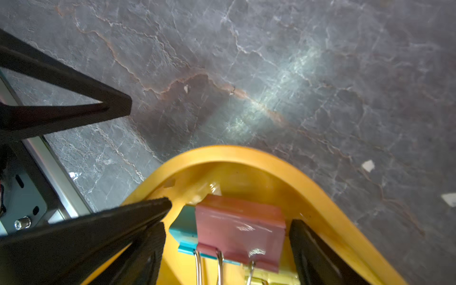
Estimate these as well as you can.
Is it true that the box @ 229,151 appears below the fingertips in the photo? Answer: No
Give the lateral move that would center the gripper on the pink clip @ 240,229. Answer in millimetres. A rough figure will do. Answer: Right 8 millimetres
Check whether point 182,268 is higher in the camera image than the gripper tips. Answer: No
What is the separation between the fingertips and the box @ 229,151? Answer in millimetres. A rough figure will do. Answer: About 57 millimetres
